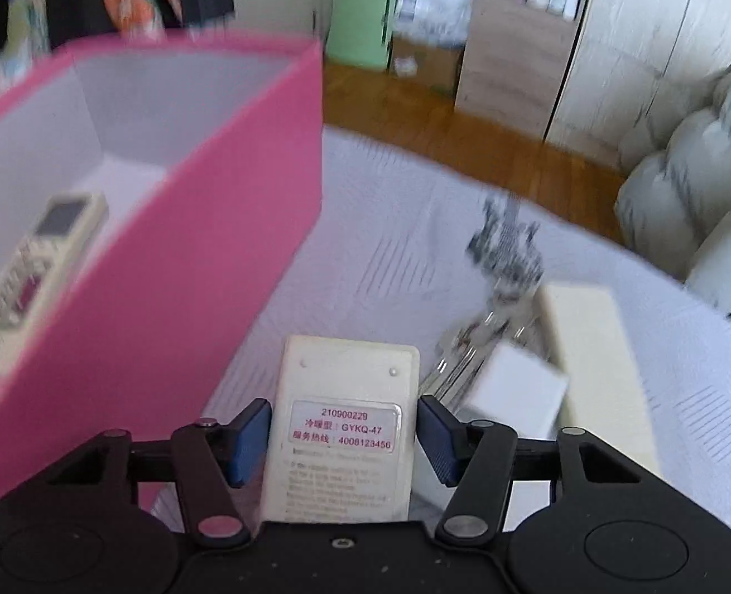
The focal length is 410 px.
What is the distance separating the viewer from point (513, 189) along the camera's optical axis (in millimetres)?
1492

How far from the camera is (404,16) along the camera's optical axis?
167.7 cm

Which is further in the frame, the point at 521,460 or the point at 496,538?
the point at 521,460

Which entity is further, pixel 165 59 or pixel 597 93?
pixel 597 93

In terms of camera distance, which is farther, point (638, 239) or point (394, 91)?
point (394, 91)

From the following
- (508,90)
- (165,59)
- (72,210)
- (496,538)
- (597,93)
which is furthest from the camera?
(508,90)

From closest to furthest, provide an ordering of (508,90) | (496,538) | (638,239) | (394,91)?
(496,538) < (638,239) < (508,90) < (394,91)

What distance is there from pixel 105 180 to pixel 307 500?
11.80 inches

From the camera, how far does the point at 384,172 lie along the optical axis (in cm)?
29.5

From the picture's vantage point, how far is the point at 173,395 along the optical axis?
0.149 meters

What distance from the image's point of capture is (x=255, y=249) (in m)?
0.185

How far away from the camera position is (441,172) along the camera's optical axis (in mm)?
301

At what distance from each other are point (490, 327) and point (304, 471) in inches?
5.67

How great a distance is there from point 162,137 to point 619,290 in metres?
0.334

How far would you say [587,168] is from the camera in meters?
1.656

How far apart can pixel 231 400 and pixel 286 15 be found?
2.136 metres

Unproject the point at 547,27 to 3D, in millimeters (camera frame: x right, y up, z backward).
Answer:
(761, 1112, -1333)

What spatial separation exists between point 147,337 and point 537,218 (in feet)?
0.855

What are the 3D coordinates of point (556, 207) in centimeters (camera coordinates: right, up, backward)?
(72.7, 34.3, -145.3)

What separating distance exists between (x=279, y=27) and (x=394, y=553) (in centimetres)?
218.1

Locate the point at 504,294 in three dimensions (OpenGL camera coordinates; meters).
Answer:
(0.082, 0.002, -0.239)

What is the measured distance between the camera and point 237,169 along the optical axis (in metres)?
0.145

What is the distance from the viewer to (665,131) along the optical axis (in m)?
0.841
